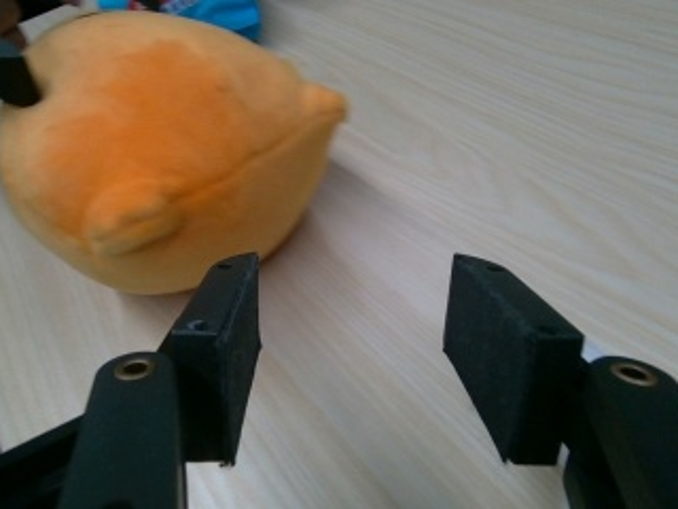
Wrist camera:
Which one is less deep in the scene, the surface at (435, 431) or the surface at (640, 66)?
surface at (435, 431)
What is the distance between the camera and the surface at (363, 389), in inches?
6.8
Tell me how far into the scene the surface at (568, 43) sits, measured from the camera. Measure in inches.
12.2
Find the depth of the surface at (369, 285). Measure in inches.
8.0
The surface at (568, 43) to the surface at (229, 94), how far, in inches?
9.9
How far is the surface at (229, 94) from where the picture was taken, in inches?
6.4
